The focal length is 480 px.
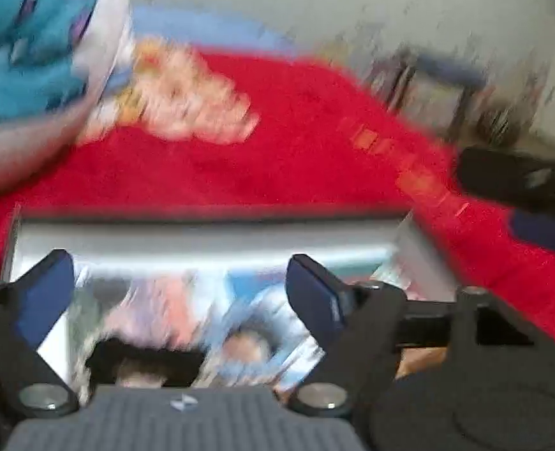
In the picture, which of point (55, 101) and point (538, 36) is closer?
point (55, 101)

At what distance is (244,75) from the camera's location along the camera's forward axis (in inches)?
27.22

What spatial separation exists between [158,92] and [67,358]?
404 millimetres

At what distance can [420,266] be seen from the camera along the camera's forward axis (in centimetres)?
40.2

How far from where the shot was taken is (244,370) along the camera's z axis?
274 millimetres

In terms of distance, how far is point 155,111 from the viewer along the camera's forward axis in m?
0.53

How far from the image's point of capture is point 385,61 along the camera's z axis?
1.68 metres

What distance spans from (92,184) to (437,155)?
0.48 metres

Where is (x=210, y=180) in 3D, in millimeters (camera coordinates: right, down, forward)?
(-63, -42, 447)

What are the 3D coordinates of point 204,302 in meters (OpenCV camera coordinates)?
(-0.048, 0.053, 0.319)

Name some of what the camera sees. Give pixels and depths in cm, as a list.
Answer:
- box [211,234]: 34.9 cm
- red blanket [288,148]: 53.6 cm

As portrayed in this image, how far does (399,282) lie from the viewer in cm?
38.7

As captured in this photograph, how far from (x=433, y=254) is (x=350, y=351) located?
13.29 inches

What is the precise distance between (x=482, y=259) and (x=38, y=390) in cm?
43.3

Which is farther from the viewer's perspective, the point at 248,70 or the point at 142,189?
the point at 248,70

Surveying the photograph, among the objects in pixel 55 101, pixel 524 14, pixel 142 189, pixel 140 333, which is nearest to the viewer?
pixel 140 333

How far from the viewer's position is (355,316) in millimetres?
93

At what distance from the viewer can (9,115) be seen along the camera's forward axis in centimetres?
30.4
